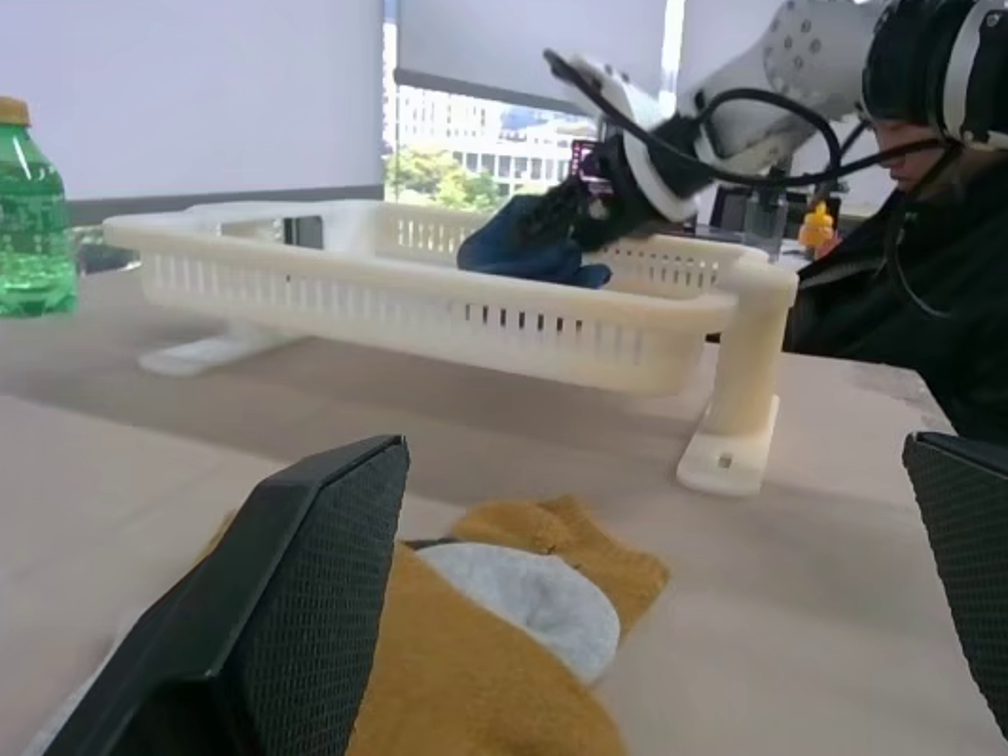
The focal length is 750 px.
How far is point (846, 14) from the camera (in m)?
0.35
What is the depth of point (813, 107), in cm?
37.1
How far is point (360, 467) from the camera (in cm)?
8.7
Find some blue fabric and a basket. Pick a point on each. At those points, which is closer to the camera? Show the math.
Blue fabric: at (497, 252), depth ~ 43.9 cm
Basket: at (383, 283), depth ~ 34.4 cm
Compare the depths: 34.4 < 43.9
Answer: basket
